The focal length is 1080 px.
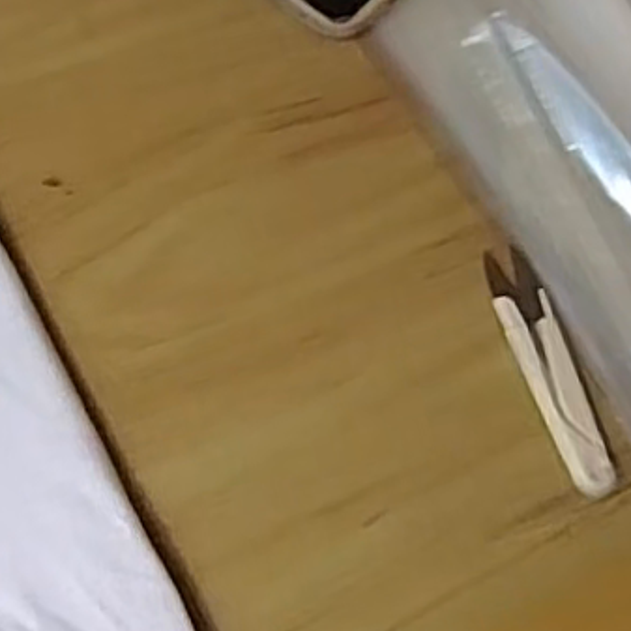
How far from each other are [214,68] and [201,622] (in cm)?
24.5

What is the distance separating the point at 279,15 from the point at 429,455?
21.6 centimetres

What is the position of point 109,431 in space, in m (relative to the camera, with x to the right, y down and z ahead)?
(-0.083, 0.046, 0.439)

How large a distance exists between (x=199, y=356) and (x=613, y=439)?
0.553ft

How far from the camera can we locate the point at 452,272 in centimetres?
48.2

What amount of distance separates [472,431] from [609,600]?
0.248 ft

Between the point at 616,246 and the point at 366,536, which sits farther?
the point at 616,246

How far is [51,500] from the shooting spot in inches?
16.33

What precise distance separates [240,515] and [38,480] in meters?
0.079

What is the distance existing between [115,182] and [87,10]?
9.6 centimetres

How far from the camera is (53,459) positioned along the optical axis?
0.420 meters

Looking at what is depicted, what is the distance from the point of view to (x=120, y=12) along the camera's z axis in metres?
0.511

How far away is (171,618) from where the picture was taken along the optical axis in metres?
0.407

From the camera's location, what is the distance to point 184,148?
493mm

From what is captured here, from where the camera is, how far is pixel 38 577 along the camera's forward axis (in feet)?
1.331

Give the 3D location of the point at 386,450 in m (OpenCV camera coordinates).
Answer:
(0.027, 0.052, 0.452)

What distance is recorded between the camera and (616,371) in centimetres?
47.5

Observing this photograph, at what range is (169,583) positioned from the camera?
1.349 ft

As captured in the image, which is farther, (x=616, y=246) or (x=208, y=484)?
(x=616, y=246)

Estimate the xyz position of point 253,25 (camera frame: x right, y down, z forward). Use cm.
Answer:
(-2.9, -14.0, 51.1)
